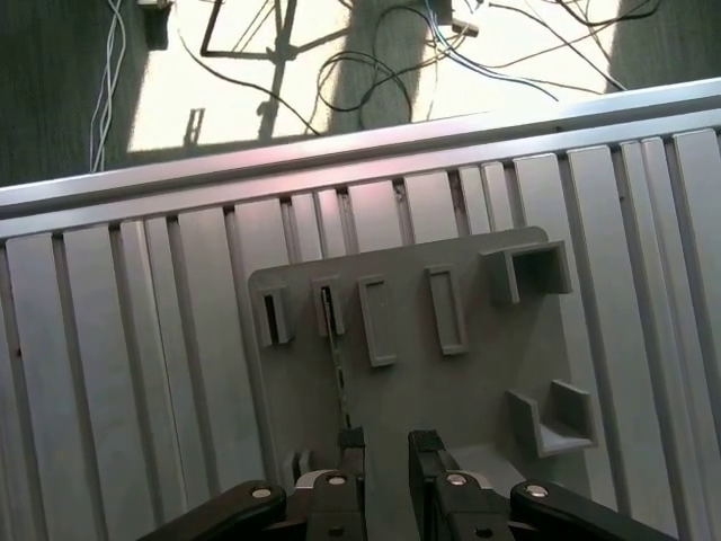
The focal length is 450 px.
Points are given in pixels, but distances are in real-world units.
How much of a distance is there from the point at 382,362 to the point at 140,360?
0.543 feet

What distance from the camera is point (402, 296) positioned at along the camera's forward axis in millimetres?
300

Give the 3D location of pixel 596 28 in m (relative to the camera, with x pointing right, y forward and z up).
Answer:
(0.643, 1.191, 0.671)

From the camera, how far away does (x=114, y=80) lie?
114.6 centimetres

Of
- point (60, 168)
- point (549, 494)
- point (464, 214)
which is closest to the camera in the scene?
point (549, 494)

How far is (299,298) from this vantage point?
0.298 metres

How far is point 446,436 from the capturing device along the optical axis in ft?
0.980

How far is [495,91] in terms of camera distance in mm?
1171

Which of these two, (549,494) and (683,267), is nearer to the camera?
(549,494)

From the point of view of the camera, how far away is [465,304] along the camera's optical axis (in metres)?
0.301

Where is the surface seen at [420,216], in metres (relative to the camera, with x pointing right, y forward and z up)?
(0.043, 0.311, 0.042)

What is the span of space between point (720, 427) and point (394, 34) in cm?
113.9

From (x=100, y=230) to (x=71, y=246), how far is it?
23mm

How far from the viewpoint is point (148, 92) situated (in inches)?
45.14

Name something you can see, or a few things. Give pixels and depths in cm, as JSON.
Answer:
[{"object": "grey plastic holder plate", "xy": [472, 372], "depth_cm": 30.0}]

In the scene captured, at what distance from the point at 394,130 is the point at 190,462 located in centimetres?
26.8

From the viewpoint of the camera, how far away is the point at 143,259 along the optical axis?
0.306 meters

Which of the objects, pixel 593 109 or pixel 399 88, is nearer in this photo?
pixel 593 109
